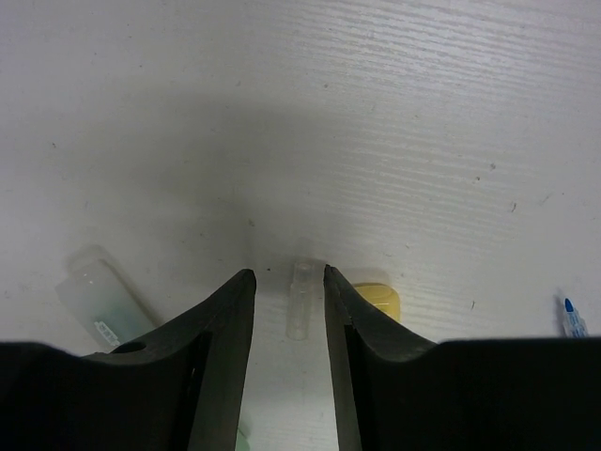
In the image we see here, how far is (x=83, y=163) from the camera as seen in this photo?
141 mm

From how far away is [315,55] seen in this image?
5.01 inches

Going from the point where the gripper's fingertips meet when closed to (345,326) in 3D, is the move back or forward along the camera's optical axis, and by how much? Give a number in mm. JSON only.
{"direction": "back", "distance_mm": 63}

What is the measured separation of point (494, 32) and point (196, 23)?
0.101 meters

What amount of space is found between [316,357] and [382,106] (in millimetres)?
110

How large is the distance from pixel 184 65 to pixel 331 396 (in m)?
0.154

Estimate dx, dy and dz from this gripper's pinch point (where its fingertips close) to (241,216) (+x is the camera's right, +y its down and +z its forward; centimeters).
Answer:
(-1.9, -2.4, -0.3)

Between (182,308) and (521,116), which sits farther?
(182,308)

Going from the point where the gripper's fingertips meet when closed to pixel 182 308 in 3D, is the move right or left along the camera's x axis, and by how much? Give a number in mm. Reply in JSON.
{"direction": "left", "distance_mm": 47}

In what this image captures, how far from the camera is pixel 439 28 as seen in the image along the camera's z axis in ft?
0.406

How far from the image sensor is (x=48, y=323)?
0.539 feet

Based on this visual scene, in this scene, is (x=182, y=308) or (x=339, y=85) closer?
(x=339, y=85)

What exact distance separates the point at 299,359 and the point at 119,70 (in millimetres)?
136

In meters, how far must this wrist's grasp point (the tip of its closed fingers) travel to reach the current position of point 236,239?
0.026

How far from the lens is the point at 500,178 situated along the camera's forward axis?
0.139 meters

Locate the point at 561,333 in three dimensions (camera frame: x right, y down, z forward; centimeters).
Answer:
(11.3, 4.6, 16.0)

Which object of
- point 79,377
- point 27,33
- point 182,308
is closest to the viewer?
point 79,377

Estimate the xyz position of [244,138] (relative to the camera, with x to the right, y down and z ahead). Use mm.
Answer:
(-21, -33, 137)

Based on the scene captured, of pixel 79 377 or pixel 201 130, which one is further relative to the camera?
pixel 201 130

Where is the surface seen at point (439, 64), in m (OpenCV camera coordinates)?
(0.047, -0.057, 0.127)

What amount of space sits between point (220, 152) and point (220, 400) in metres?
0.088

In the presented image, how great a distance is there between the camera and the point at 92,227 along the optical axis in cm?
14.9

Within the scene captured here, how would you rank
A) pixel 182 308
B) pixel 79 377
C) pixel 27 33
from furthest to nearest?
pixel 182 308, pixel 27 33, pixel 79 377

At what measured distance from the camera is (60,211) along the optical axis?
14.7 cm

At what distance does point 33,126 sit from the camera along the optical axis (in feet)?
0.448

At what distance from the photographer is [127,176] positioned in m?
0.142
